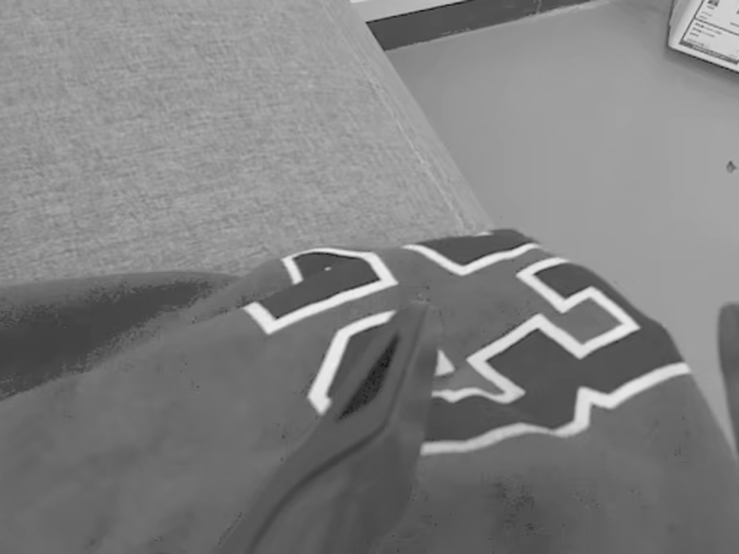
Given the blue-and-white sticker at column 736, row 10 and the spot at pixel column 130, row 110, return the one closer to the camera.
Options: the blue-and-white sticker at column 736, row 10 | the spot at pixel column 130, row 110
the spot at pixel column 130, row 110
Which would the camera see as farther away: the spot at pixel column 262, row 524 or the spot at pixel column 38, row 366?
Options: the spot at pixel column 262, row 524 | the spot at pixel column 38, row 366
the spot at pixel column 38, row 366
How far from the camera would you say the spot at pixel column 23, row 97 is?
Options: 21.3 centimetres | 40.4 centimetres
21.3 centimetres
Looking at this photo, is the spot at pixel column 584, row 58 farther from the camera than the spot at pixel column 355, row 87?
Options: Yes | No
Yes
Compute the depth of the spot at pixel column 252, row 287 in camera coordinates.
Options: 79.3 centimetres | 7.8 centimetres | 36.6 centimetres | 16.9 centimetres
16.9 centimetres
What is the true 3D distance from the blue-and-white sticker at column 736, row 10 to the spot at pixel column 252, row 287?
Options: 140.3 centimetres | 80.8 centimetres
80.8 centimetres
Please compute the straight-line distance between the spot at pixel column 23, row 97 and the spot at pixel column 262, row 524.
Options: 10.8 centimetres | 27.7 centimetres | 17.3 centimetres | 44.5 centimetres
17.3 centimetres
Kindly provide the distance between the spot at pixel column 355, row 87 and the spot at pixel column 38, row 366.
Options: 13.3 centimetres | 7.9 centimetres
13.3 centimetres
